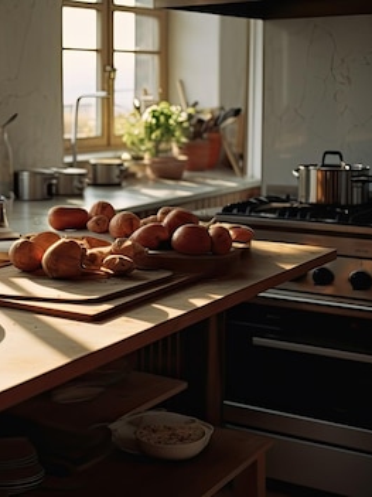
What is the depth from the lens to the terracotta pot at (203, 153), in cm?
547.7
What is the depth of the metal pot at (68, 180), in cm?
441.8
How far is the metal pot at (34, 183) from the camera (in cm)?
432.0
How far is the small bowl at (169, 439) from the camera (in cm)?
267.2
